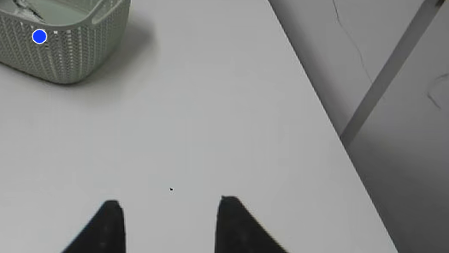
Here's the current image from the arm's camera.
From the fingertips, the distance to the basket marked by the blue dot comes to 0.334 m.
